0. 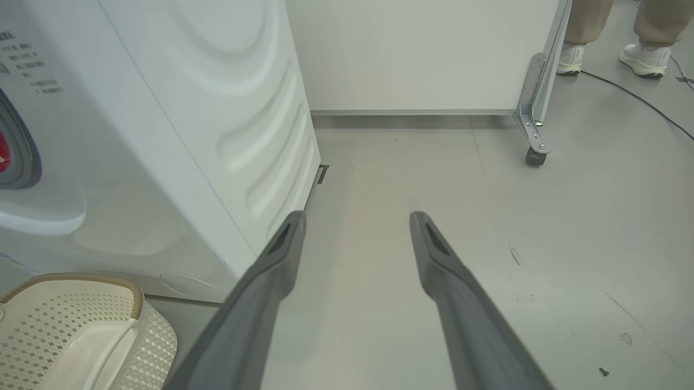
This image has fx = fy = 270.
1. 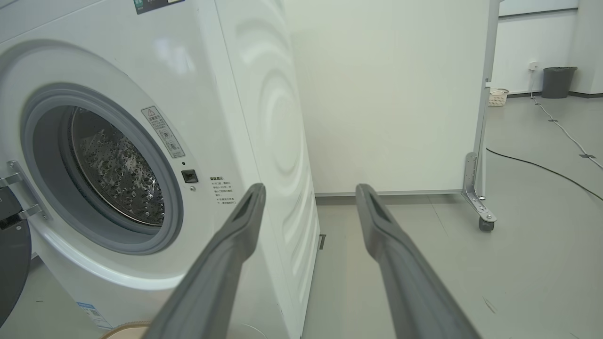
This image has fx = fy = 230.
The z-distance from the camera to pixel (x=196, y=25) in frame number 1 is 26.5 cm.
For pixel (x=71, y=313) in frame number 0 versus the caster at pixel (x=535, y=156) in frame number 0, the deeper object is the caster at pixel (x=535, y=156) in frame number 0.
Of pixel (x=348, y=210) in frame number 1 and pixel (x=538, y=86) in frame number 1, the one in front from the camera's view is pixel (x=348, y=210) in frame number 1.
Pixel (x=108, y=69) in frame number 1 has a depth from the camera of 31.7 cm.
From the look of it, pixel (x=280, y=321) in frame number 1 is 48.1 cm from the camera.
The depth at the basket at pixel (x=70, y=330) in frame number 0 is 52.1 cm.
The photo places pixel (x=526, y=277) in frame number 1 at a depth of 62.8 cm.
